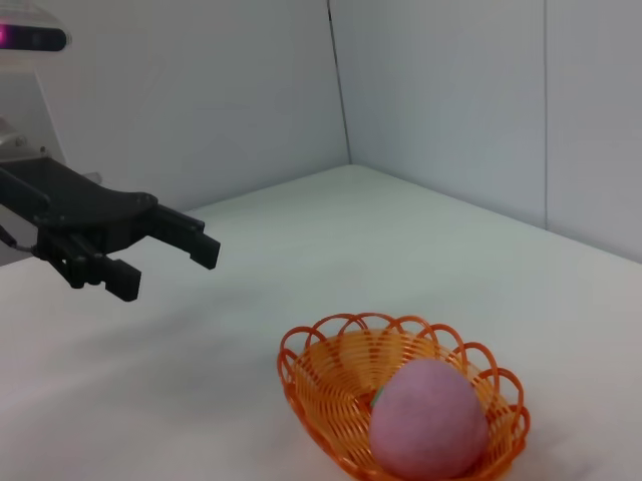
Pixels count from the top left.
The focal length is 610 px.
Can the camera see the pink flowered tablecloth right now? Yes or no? No
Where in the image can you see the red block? Not found
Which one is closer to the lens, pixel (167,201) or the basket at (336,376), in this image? basket at (336,376)
